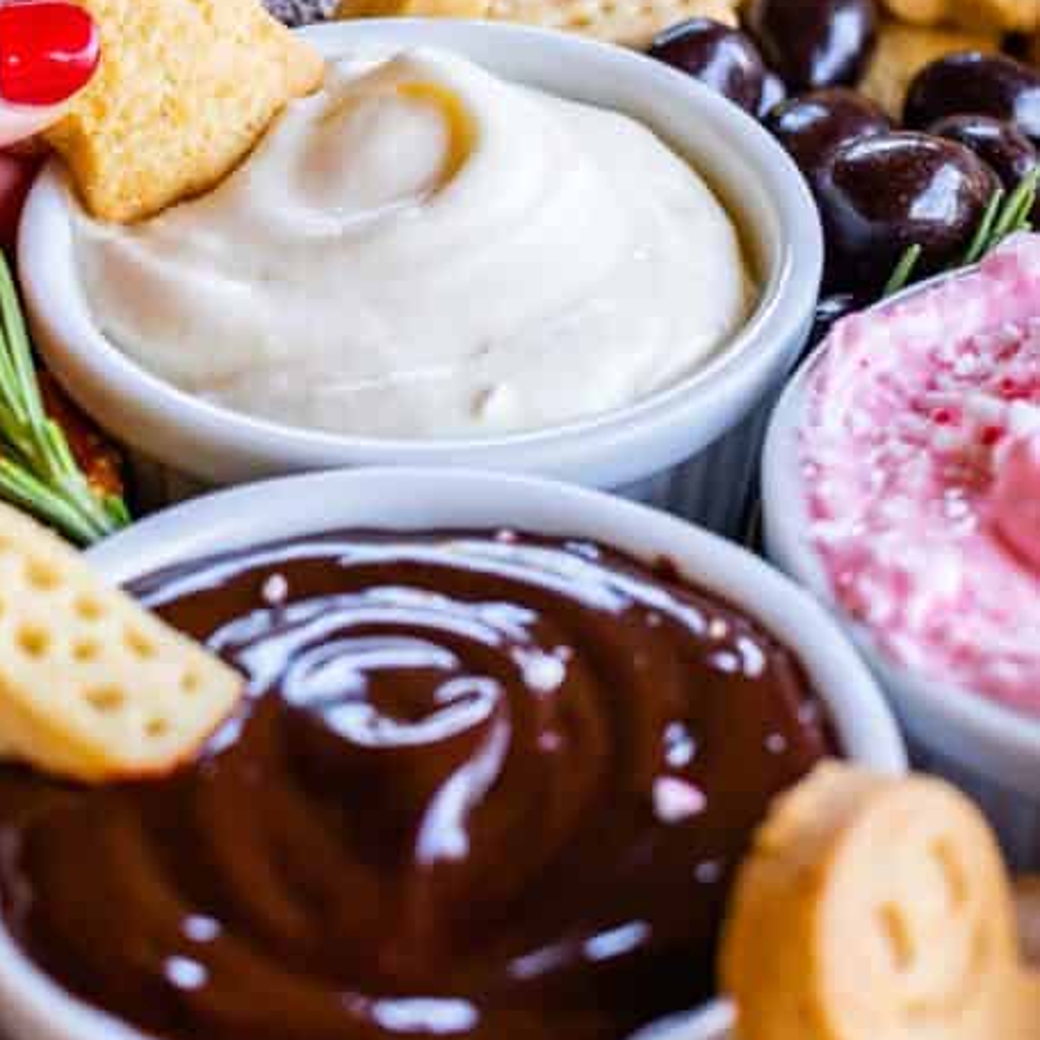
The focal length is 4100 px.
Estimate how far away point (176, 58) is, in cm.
47.5
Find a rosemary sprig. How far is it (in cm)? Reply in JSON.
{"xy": [5, 411], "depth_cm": 44.4}
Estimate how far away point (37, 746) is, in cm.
38.8
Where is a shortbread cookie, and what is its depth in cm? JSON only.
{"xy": [17, 635], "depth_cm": 39.3}
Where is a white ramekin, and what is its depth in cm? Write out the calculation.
Pixel: (596, 452)
Edge pixels: (55, 370), (822, 261)
Apparent size = √((822 − 55)² + (370 − 261)²) = 775 px
True size ≈ 8.5 cm
Distance from the camera = focal length × true size / apparent size = 4100 × 8.5 / 775 = 45.0 cm
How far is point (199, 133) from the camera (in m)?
0.476
